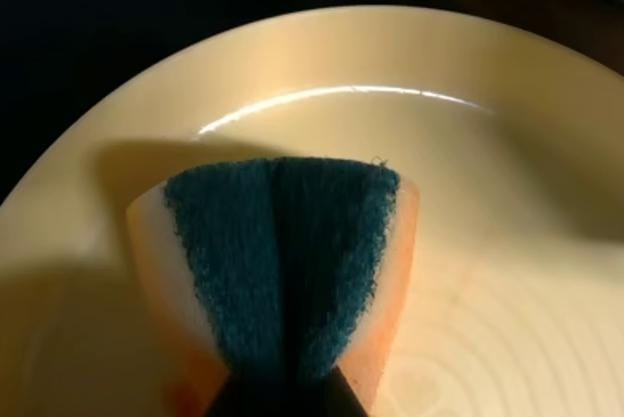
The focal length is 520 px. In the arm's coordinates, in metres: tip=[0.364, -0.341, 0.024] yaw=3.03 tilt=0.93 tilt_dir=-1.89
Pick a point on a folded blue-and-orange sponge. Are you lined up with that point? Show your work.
Folded blue-and-orange sponge: pixel (280, 275)
Where the gripper would land if lowered vertically: (277, 387)
Gap right in the image ≈ -0.005 m
Gap up in the image ≈ 0.016 m
Image right, in the arm's axes = (cos(yaw), sin(yaw)) = (cos(3.03), sin(3.03)) = (-0.994, 0.111)
Image up, in the arm's axes = (-sin(yaw), cos(yaw)) = (-0.111, -0.994)
Move = gap right × image right + gap up × image up = -0.005 × (-0.994, 0.111) + 0.016 × (-0.111, -0.994) = (0.003, -0.016) m
Goal = tip + move = (0.364, -0.341) + (0.003, -0.016) = (0.367, -0.357) m
Distance to move = √(0.003² + (-0.016)²) = 0.016 m
Lined up (within 0.02 m)? 0.016 < 0.02, so yes
